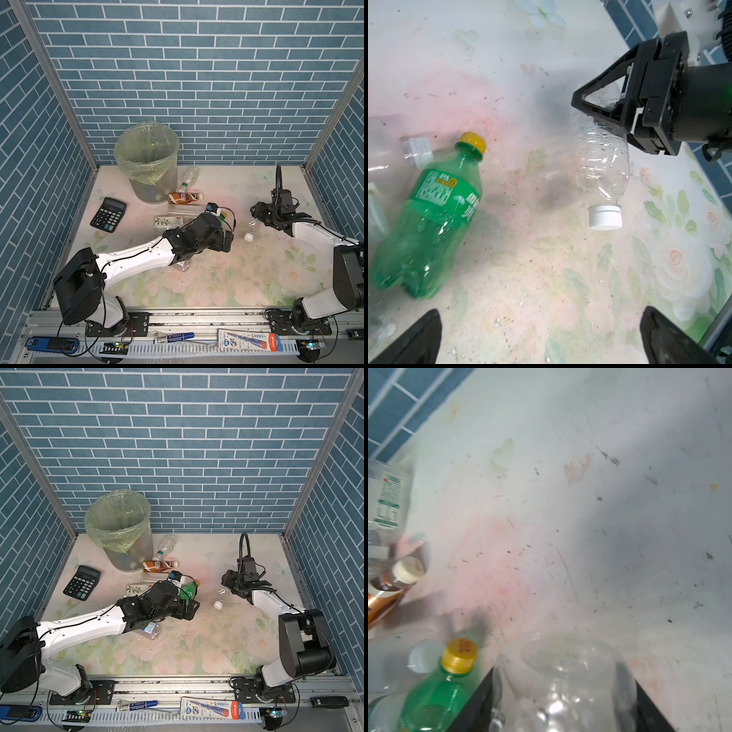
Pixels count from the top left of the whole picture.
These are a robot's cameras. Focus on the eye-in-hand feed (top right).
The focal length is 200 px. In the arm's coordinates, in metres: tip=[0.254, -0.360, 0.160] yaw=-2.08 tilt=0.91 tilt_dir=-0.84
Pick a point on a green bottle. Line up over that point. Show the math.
Green bottle: at (432, 221)
Going straight down, the gripper lands at: (485, 299)
Offset right in the picture ≈ -0.059 m
Offset up in the picture ≈ 0.062 m
Picture right, in the arm's axes = (cos(yaw), sin(yaw)) = (cos(-2.08), sin(-2.08)) = (-0.487, -0.873)
Picture up, in the arm's axes = (-sin(yaw), cos(yaw)) = (0.873, -0.487)
Move = offset right × picture right + offset up × picture up = -0.059 × (-0.487, -0.873) + 0.062 × (0.873, -0.487) = (0.083, 0.021) m
Goal = tip + move = (0.254, -0.360) + (0.083, 0.021) = (0.337, -0.339) m
Length of the move = √(0.083² + 0.021²) = 0.086 m
Lined up to begin with (within 0.02 m)? 0.086 ≥ 0.02, so no
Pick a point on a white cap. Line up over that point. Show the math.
White cap: at (604, 216)
Going straight down, the gripper lands at: (485, 299)
Offset right in the picture ≈ 0.092 m
Offset up in the picture ≈ 0.071 m
Picture right, in the arm's axes = (cos(yaw), sin(yaw)) = (cos(-2.08), sin(-2.08)) = (-0.487, -0.873)
Picture up, in the arm's axes = (-sin(yaw), cos(yaw)) = (0.873, -0.487)
Move = offset right × picture right + offset up × picture up = 0.092 × (-0.487, -0.873) + 0.071 × (0.873, -0.487) = (0.017, -0.115) m
Goal = tip + move = (0.254, -0.360) + (0.017, -0.115) = (0.271, -0.475) m
Length of the move = √(0.017² + (-0.115)²) = 0.116 m
Lined up to begin with (within 0.02 m)? 0.116 ≥ 0.02, so no
